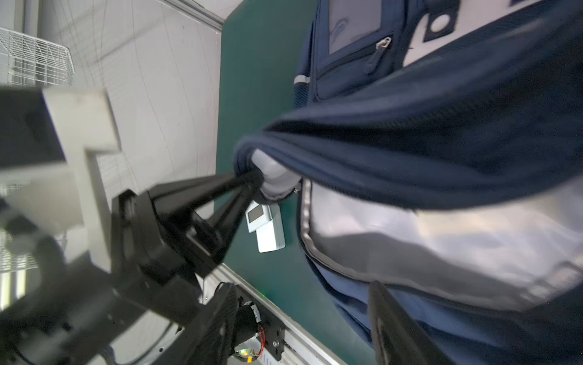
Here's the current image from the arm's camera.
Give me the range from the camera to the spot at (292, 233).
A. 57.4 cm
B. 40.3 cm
B

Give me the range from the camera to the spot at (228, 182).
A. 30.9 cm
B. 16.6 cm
B

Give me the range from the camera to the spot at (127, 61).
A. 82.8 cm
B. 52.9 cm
B

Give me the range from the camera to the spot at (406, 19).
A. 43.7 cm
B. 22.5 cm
B

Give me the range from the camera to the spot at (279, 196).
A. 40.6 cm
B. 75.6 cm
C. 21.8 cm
C

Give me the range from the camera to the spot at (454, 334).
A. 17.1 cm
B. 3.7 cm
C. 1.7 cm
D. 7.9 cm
A

